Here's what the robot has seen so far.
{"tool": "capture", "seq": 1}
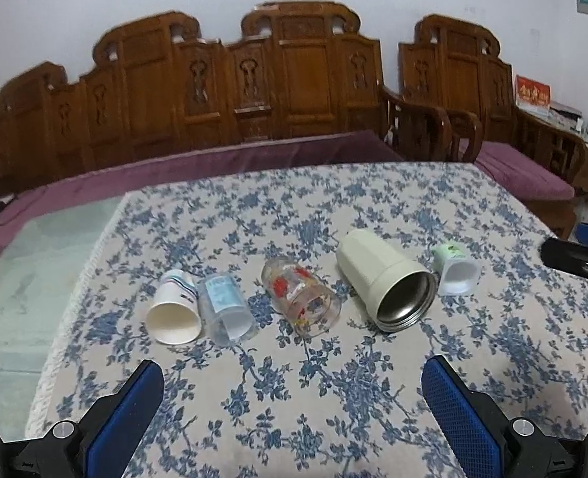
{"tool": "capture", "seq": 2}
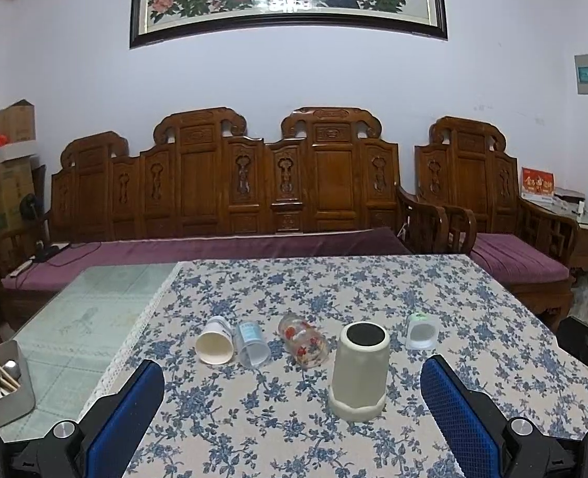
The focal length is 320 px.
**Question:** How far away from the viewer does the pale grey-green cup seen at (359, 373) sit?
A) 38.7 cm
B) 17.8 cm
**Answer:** A)

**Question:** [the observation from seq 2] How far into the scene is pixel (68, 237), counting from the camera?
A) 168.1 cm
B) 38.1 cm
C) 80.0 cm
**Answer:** A)

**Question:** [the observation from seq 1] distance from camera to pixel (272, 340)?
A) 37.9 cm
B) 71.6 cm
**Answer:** A)

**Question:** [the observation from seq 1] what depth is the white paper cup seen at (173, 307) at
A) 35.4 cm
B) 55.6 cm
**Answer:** A)

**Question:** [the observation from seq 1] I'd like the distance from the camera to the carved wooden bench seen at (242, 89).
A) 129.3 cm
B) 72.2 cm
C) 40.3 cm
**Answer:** A)

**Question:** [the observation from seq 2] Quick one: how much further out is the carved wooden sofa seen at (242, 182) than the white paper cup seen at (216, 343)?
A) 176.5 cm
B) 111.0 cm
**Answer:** B)

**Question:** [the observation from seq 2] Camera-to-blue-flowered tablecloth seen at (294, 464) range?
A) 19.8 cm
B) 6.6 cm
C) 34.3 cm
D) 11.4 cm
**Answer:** C)

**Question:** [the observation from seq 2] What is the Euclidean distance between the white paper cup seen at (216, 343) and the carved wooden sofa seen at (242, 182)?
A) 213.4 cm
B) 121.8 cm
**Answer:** B)

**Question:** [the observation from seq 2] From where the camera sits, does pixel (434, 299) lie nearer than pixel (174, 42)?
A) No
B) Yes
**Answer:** B)

